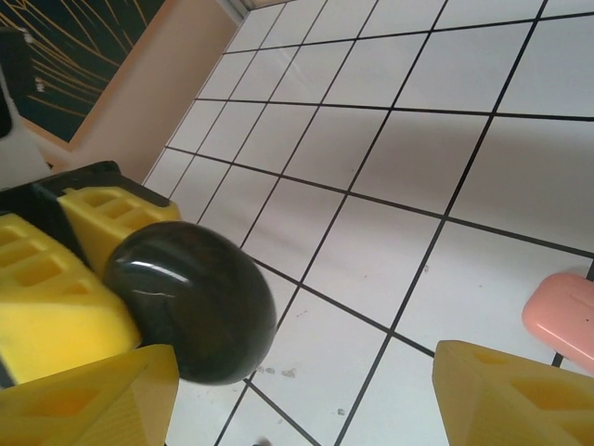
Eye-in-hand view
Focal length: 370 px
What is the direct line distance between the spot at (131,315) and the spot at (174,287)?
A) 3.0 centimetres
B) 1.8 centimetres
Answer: B) 1.8 centimetres
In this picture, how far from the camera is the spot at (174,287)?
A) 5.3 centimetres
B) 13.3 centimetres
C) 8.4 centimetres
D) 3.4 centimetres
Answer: C) 8.4 centimetres
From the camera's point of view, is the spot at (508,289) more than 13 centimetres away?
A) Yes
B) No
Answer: A) Yes
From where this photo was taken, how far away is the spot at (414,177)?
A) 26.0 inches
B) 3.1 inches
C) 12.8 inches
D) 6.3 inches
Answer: C) 12.8 inches
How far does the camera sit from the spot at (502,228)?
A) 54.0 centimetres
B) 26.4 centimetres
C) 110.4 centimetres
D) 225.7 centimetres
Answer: B) 26.4 centimetres
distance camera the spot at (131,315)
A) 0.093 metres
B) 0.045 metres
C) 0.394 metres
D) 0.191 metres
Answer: A) 0.093 metres
